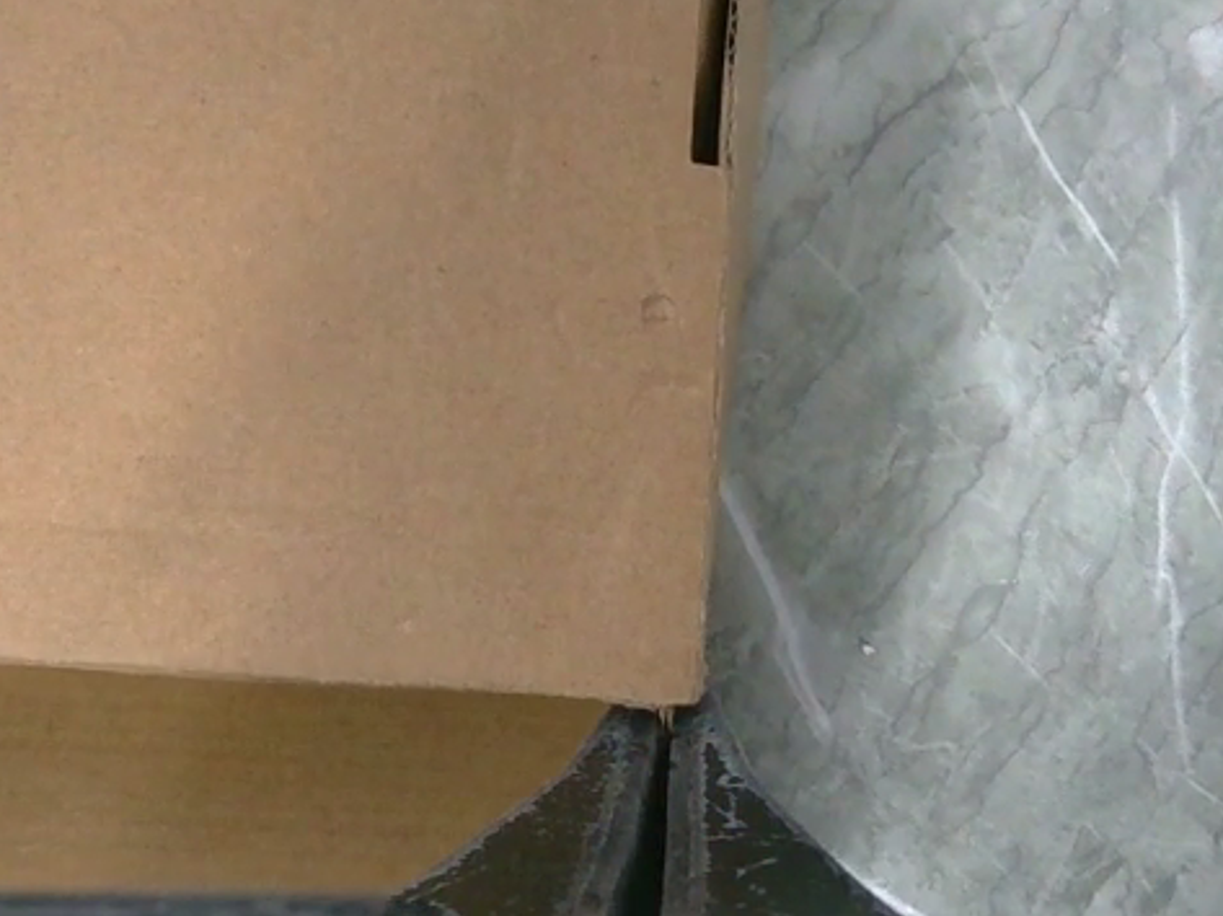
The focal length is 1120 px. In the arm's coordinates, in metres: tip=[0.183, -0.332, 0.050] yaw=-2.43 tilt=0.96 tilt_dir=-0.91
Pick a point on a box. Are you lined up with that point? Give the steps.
Box: at (184, 270)
Where the gripper would land if lowered vertically: (667, 698)
Gap right in the image ≈ -0.054 m
Gap up in the image ≈ 0.048 m
Image right, in the arm's axes = (cos(yaw), sin(yaw)) = (cos(-2.43), sin(-2.43)) = (-0.757, -0.653)
Image up, in the arm's axes = (-sin(yaw), cos(yaw)) = (0.653, -0.757)
Move = gap right × image right + gap up × image up = -0.054 × (-0.757, -0.653) + 0.048 × (0.653, -0.757) = (0.072, -0.001) m
Goal = tip + move = (0.183, -0.332) + (0.072, -0.001) = (0.255, -0.333) m
Distance to move = √(0.072² + (-0.001)²) = 0.072 m
Lined up (within 0.02 m)? 0.072 ≥ 0.02, so no
